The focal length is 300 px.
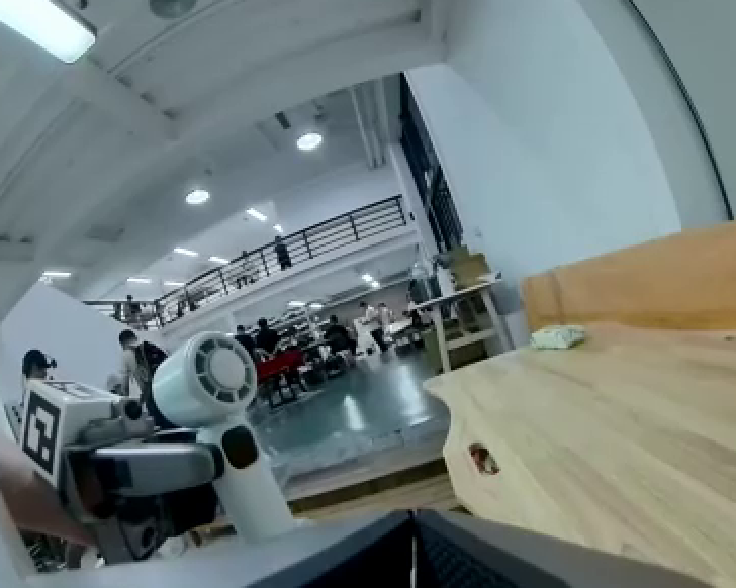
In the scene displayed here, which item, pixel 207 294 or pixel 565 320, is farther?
pixel 207 294

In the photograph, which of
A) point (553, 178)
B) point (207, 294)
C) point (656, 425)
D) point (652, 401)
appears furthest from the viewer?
point (207, 294)

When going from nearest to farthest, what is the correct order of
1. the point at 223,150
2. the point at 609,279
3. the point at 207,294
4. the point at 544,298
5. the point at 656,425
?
the point at 656,425, the point at 609,279, the point at 544,298, the point at 223,150, the point at 207,294

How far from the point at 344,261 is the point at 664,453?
6.076 meters

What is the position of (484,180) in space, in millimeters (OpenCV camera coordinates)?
(799, -834, 2090)

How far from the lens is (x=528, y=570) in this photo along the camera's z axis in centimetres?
4.8

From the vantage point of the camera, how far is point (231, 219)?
6.280 meters

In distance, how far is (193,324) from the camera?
620.5cm

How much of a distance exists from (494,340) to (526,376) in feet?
4.314

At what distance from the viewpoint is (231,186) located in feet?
19.738

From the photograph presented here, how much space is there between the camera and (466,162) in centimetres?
235.4

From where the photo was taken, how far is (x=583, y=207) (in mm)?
1068

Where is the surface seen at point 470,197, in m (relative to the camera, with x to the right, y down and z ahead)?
(0.836, -0.845, 2.517)

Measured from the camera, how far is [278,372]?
461.6 centimetres

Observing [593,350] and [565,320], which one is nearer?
[593,350]

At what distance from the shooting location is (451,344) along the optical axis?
1929 mm

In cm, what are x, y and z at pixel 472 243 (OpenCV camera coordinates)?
(98.4, -51.1, 287.4)

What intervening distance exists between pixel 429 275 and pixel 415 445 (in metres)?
1.129

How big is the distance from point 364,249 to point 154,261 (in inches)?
176.56

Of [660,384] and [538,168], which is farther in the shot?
[538,168]

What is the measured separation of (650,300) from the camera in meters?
0.735

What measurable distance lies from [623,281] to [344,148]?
6.202 metres

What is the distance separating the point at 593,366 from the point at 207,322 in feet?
22.446
